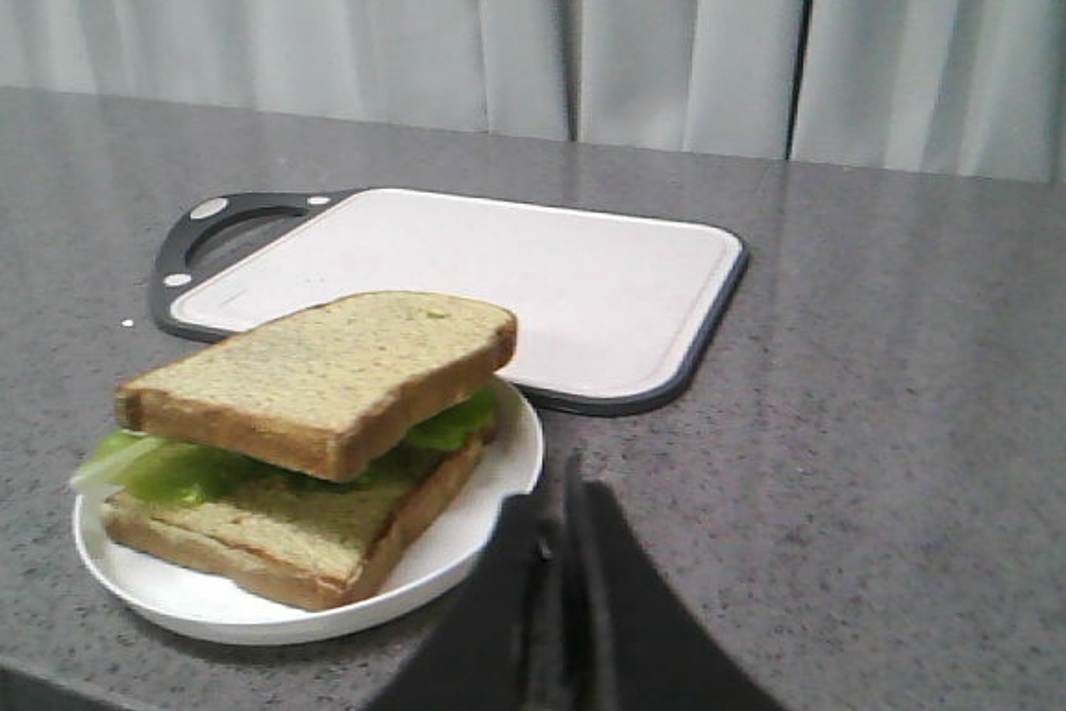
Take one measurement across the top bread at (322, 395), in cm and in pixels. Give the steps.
Physical size ≈ 13.7 cm
Edge pixels: (195, 443), (517, 322)
Apparent size = √((517 - 195)² + (443 - 322)²) = 344 px
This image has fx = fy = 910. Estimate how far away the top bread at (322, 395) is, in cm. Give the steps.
Depth = focal length · physical size / apparent size = 910 · 13.7 / 344 = 36.2 cm
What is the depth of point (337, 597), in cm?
30.8
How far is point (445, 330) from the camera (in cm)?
38.3
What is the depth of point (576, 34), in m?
0.812
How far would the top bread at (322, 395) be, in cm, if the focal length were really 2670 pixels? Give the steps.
Depth = focal length · physical size / apparent size = 2670 · 13.7 / 344 = 106.3 cm
